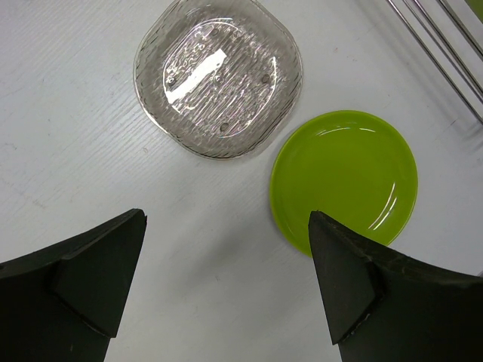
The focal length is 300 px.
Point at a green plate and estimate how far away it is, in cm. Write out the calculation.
Position in the image: (346, 166)
Endpoints: (270, 190), (416, 170)
Apparent size = sqrt((416 - 270)^2 + (190 - 170)^2) = 147 px
Real size: about 15.0 cm
Distance = focal length * real size / apparent size = 300 * 15.0 / 147 = 30.6 cm
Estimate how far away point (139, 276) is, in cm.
30.7
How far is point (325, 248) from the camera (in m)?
0.121
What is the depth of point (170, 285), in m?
0.311
